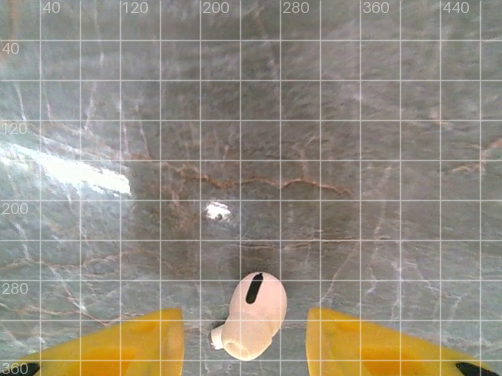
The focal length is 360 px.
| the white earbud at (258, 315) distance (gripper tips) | 0.006 metres |
